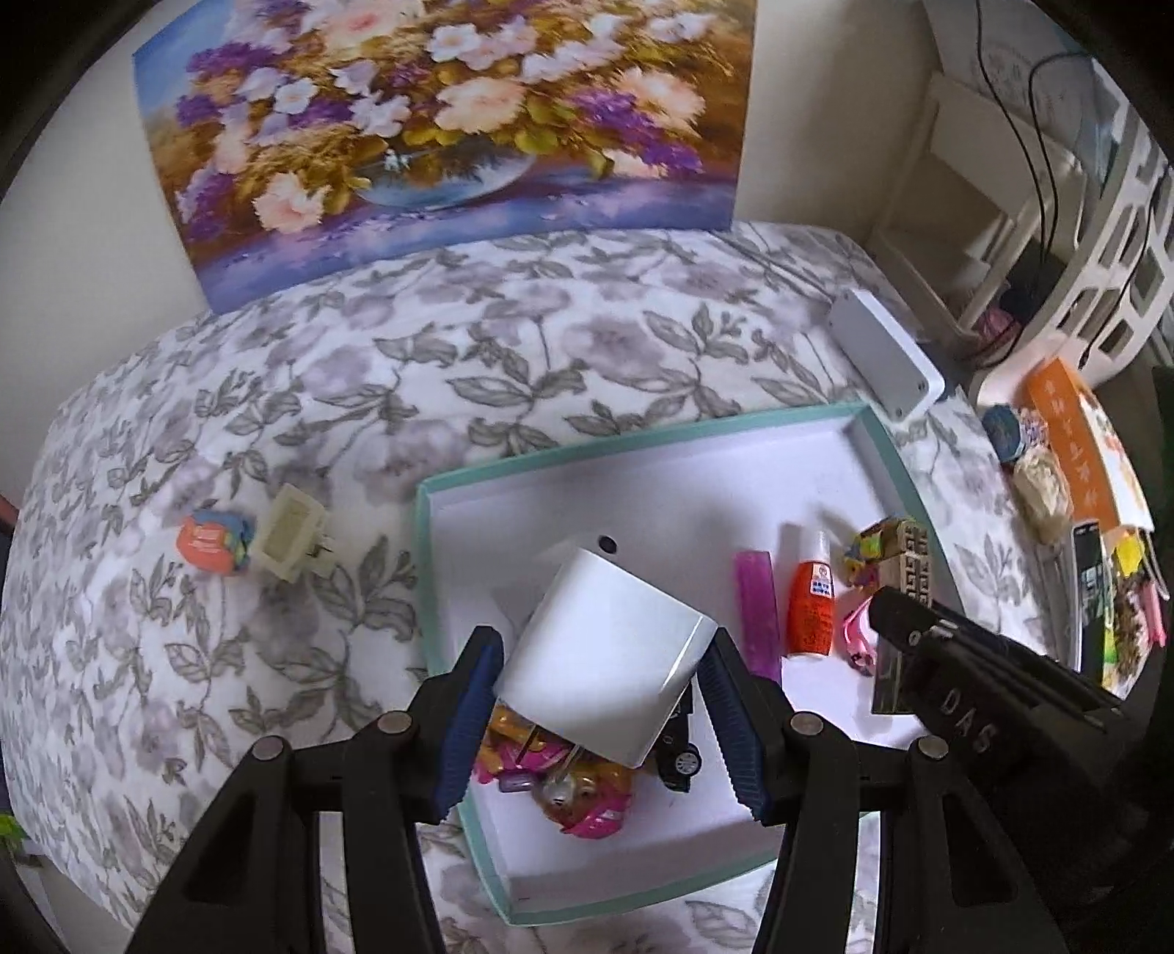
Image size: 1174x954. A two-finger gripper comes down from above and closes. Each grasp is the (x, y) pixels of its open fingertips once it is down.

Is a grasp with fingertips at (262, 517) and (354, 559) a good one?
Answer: Yes

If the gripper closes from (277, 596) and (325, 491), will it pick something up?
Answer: Yes

